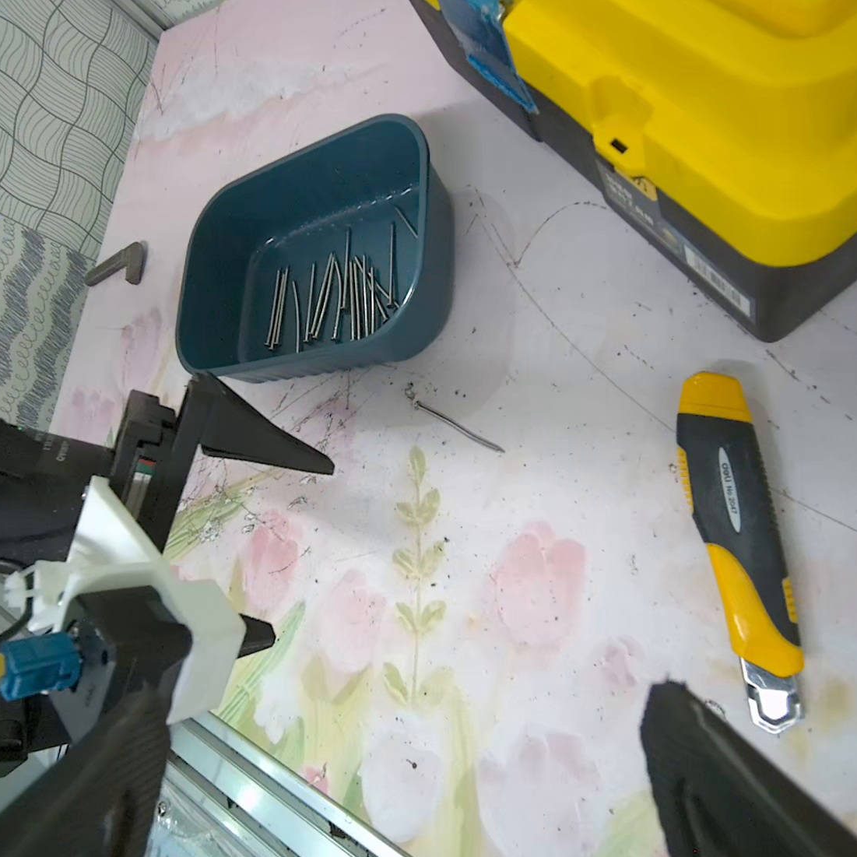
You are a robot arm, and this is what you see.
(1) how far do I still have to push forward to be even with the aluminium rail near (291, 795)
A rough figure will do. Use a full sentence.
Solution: The gripper's remaining advance to be level with the aluminium rail near (291, 795) is 0.16 m.
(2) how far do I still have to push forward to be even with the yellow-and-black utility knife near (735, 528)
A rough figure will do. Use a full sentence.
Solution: The gripper's remaining advance to be level with the yellow-and-black utility knife near (735, 528) is 0.14 m.
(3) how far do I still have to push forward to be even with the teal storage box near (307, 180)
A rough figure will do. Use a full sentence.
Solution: The gripper's remaining advance to be level with the teal storage box near (307, 180) is 0.41 m.
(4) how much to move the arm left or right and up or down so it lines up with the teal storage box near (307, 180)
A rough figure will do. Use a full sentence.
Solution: To line the gripper up with the teal storage box near (307, 180), it should move 0.08 m to the left and 0.06 m up.
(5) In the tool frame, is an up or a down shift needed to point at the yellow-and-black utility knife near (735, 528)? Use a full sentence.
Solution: In the tool frame, the vertical direction toward the yellow-and-black utility knife near (735, 528) is down.
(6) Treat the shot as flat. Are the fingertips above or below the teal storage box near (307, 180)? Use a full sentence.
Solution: The fingertips appear below the teal storage box near (307, 180) in the shot.
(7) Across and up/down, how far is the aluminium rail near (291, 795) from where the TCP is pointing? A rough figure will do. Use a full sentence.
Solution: Before approaching the aluminium rail near (291, 795), the arm must first move 0.08 m to the left and 0.31 m down.
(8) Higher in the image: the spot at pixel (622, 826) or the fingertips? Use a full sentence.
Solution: The fingertips are higher in the image.
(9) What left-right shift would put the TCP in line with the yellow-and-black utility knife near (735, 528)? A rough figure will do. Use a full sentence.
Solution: In the left-right direction, the yellow-and-black utility knife near (735, 528) is displaced from the claw by 0.16 m to the right.
